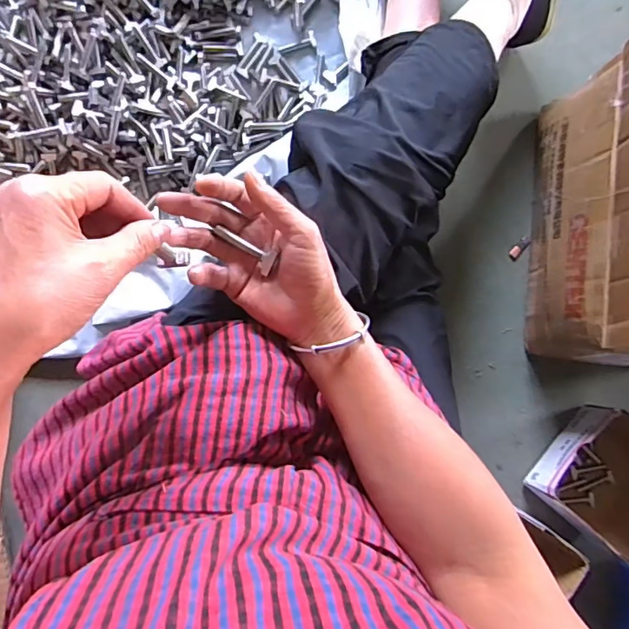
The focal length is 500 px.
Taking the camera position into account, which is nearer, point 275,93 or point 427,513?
point 427,513

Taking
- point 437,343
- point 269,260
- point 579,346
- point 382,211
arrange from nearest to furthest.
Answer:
point 269,260 < point 382,211 < point 437,343 < point 579,346

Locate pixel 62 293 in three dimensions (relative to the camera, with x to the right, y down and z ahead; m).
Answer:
(-0.120, -0.010, 0.236)

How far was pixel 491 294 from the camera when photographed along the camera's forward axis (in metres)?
0.732

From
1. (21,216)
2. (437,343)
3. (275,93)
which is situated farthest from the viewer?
(275,93)

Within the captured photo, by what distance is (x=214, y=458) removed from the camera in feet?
1.154

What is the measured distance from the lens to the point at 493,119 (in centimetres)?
75.3

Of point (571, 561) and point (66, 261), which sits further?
point (571, 561)

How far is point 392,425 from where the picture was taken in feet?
1.167

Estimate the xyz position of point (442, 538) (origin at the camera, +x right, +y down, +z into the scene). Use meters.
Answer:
(0.087, 0.152, 0.336)

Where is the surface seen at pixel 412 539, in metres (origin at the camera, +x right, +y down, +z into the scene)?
(0.069, 0.159, 0.348)

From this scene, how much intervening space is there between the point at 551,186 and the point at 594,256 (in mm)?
136

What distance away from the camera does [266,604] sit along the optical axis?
0.670 ft

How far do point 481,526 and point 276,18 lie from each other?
699mm

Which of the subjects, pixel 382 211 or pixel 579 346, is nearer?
pixel 382 211

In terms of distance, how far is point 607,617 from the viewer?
2.197 ft

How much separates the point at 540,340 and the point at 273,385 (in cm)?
45.0

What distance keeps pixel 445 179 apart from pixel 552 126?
279 mm

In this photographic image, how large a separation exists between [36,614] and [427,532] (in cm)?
23.9

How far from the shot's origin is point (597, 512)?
27.62 inches

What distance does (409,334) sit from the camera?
0.490 m

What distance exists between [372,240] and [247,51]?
0.420 meters

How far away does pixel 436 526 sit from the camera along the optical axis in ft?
1.107
